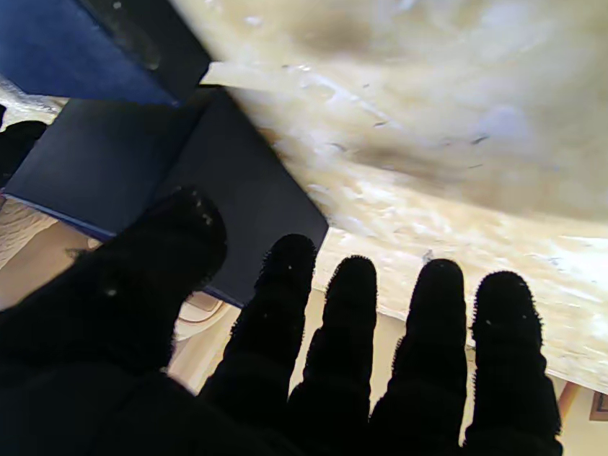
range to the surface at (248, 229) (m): 0.200
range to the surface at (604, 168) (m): 0.119
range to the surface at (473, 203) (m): 0.169
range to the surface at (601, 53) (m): 0.089
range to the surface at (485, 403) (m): 0.112
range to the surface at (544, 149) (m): 0.124
